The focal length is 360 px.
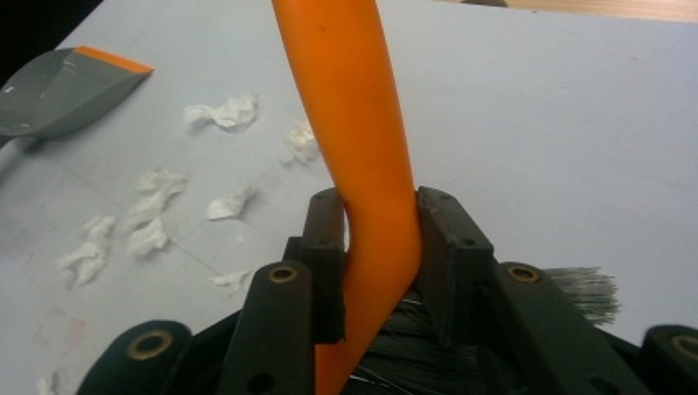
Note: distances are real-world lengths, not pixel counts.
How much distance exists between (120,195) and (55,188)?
9.7cm

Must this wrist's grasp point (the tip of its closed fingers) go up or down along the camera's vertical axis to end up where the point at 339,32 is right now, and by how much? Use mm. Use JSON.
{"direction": "up", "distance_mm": 42}

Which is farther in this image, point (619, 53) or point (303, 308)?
point (619, 53)

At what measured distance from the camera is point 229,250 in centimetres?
26.4

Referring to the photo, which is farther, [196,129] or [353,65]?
[196,129]

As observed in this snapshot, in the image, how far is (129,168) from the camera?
343 mm

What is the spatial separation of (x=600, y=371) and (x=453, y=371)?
15.1cm

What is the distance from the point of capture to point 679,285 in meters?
0.177

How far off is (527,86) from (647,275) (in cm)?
14.2

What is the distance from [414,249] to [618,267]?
0.157 m

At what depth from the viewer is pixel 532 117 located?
242 mm

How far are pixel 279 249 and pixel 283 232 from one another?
0.041ft

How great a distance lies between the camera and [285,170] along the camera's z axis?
284mm

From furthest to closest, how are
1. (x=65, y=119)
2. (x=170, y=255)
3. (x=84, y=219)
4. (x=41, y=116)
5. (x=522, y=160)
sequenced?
(x=41, y=116), (x=65, y=119), (x=84, y=219), (x=170, y=255), (x=522, y=160)

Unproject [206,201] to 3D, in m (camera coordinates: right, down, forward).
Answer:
(-0.117, 0.004, 0.294)

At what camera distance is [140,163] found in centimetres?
34.2

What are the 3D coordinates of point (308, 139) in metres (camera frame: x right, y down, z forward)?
(-0.030, -0.044, 0.272)

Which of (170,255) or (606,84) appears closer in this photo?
(606,84)

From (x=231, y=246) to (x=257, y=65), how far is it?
0.191m

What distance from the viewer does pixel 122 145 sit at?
36.4 centimetres

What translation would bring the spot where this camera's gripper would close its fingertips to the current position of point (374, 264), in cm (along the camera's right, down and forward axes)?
(-0.2, 1.1, -1.8)

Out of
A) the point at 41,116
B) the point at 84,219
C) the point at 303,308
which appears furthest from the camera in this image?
the point at 41,116

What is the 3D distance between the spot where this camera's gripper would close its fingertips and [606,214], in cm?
16.3

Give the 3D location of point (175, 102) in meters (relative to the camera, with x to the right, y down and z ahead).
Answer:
(-0.179, -0.098, 0.369)

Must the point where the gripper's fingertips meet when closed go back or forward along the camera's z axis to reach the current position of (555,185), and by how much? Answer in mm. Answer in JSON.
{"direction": "forward", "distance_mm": 104}

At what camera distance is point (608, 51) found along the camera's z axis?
0.812 feet

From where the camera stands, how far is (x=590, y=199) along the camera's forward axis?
0.207 meters
